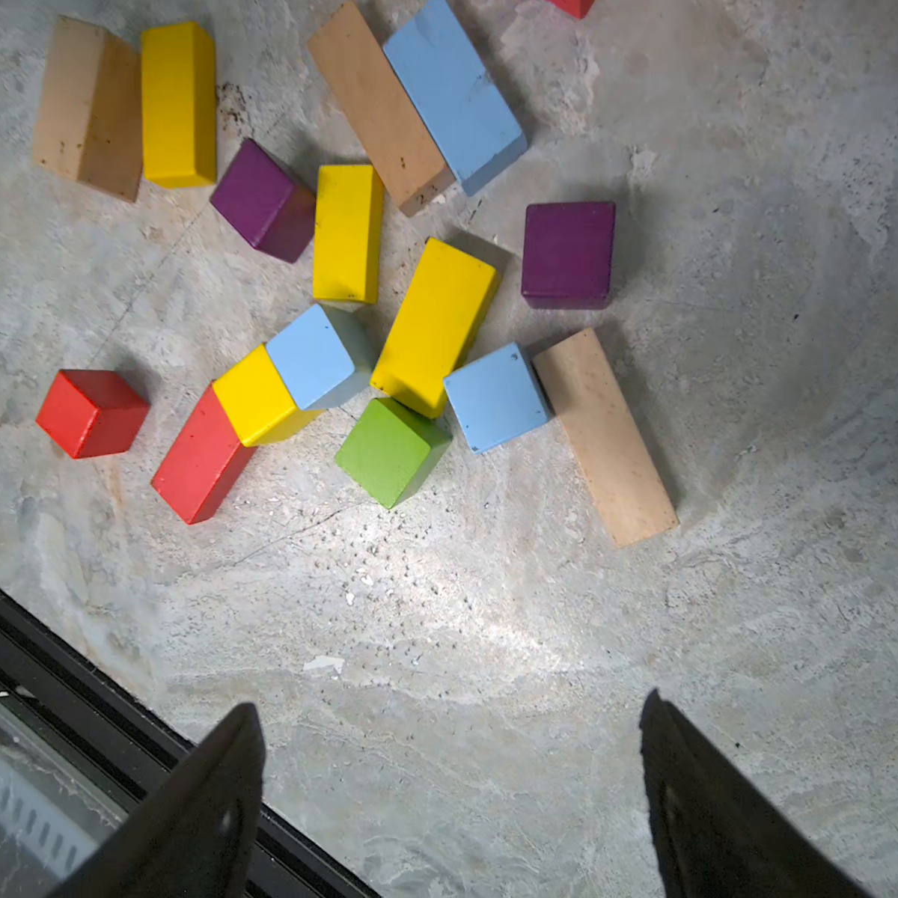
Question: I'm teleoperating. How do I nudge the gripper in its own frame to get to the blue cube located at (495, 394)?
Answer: That's 18 millimeters right, 22 millimeters up and 107 millimeters forward.

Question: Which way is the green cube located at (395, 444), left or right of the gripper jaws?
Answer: Pretty sure it's left.

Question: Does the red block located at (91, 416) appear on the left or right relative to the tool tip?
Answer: Looks like left.

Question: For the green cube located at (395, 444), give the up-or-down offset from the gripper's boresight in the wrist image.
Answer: Estimate: 2 millimeters up.

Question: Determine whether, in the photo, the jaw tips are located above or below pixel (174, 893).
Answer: In the photo, the jaw tips are above pixel (174, 893).

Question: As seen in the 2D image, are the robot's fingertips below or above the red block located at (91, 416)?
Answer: In the 2D image, the robot's fingertips are below the red block located at (91, 416).

